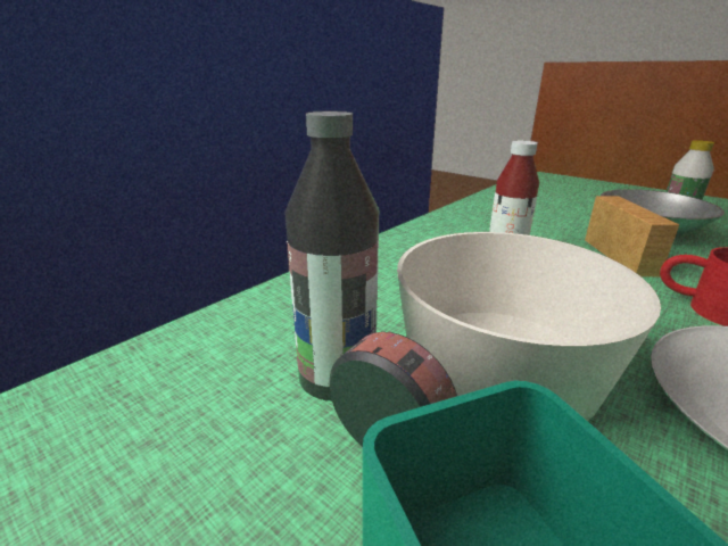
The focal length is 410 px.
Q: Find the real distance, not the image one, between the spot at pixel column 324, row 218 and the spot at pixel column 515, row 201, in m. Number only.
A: 0.341
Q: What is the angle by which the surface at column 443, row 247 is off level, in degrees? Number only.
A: 81
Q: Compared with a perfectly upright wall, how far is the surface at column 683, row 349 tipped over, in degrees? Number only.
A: 69
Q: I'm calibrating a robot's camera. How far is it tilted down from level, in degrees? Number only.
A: 26
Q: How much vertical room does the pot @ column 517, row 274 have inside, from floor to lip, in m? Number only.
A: 0.085
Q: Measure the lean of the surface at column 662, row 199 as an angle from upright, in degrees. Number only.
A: 38
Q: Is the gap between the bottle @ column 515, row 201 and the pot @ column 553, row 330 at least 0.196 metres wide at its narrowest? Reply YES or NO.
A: NO.
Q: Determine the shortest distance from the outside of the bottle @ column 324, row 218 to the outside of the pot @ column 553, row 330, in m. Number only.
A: 0.017
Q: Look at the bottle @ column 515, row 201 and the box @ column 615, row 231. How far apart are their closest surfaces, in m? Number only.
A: 0.124
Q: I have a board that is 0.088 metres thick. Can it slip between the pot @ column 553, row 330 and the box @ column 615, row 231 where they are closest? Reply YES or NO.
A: YES.
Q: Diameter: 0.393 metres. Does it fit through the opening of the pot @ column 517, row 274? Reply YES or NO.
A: NO.
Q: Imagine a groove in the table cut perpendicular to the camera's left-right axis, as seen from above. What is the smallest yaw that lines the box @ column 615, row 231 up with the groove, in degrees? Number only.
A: 1
